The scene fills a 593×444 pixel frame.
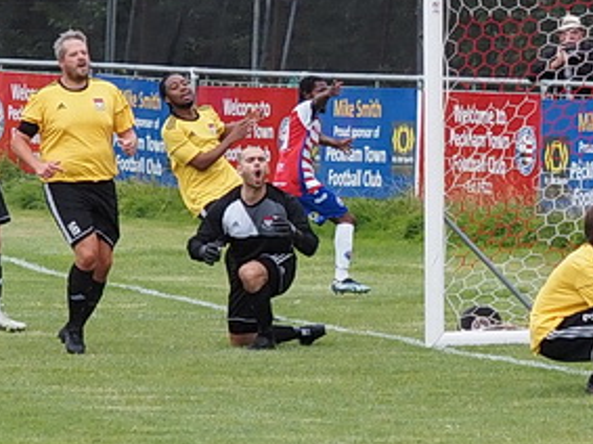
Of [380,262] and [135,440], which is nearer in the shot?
[135,440]

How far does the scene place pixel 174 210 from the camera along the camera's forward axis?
2948 centimetres

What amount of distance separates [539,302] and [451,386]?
0.66 metres

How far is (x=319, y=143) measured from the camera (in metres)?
21.3

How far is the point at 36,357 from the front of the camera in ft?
50.1

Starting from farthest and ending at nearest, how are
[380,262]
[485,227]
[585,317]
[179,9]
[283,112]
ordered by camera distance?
[179,9] → [283,112] → [380,262] → [485,227] → [585,317]

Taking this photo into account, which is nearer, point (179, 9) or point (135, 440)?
point (135, 440)

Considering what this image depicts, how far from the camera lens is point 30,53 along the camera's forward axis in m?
38.2

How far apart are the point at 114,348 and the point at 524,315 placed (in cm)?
340

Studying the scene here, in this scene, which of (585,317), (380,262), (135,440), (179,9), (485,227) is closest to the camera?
(135,440)

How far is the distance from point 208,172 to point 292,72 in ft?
47.3

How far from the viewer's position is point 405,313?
61.2ft

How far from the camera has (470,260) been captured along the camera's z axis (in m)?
19.3

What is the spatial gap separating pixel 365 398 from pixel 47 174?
10.9ft

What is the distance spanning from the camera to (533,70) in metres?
20.7

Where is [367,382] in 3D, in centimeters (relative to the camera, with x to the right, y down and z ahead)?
(39, 88, 1404)

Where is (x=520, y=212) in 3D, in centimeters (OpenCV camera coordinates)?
(177, -7, 2025)

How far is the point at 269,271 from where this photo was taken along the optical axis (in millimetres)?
15821

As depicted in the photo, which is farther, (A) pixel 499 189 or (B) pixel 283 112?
(B) pixel 283 112

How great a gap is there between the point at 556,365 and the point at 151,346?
8.61 ft

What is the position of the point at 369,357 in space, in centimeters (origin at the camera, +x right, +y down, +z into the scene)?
(44, 81, 1546)

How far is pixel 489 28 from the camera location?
865 inches

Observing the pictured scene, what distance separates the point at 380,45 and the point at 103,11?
6.74 meters
